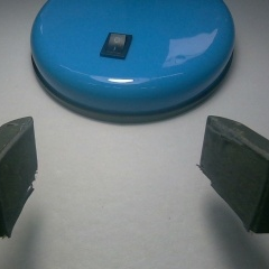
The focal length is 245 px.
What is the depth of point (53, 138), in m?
0.146
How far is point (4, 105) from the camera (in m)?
0.162
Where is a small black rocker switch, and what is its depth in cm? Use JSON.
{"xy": [116, 45], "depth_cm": 14.5}
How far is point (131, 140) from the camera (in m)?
0.141
